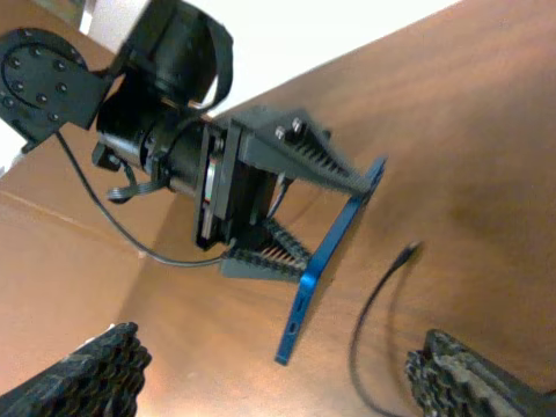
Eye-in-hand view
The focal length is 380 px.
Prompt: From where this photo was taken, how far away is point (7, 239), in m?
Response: 0.832 m

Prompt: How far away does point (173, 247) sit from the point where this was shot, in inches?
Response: 33.2 in

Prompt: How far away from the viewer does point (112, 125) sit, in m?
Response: 0.255 m

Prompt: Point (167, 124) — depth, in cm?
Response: 24.7 cm

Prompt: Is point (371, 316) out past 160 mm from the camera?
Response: yes

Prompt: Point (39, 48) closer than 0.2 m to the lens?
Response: no

